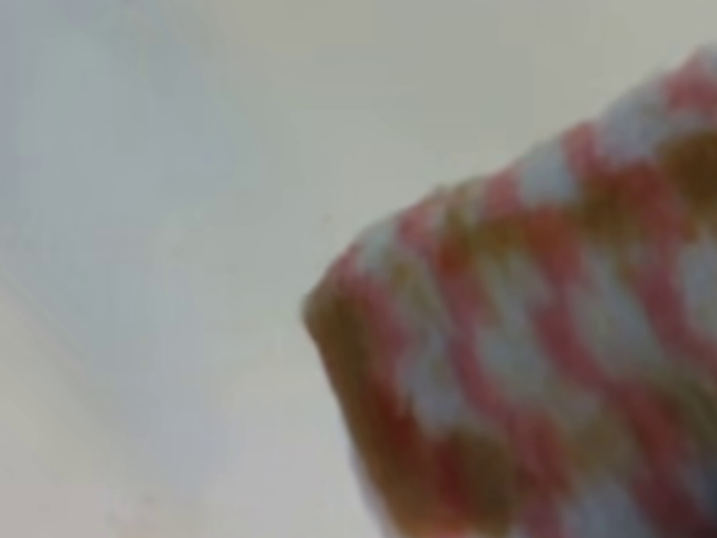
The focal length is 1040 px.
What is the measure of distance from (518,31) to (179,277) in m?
0.118

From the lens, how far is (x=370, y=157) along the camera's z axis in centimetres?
27.2

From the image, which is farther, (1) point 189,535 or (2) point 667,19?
(2) point 667,19

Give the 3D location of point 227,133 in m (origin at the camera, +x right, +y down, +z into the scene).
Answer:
(-0.033, -0.034, 0.265)

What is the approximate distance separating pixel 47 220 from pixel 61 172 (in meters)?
0.012

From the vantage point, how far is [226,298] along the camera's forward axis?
25.5cm

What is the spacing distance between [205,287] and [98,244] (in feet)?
0.087

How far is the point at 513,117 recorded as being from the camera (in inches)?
11.24

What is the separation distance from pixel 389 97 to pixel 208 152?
5.1 centimetres

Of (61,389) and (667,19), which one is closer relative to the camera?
(61,389)

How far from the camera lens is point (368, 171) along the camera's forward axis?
0.271 meters

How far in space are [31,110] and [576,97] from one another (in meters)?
0.144

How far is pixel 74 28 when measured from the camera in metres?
0.263

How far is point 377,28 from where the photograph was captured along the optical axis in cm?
28.2

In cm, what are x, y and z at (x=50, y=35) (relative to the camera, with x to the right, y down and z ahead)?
(-7.5, -5.7, 26.1)

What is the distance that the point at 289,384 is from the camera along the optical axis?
0.253 meters

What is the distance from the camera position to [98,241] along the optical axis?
0.251 meters

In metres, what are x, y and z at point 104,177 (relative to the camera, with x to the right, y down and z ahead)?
(-0.061, -0.022, 0.255)

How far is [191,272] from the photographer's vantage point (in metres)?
0.254

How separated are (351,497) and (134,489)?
0.050 metres
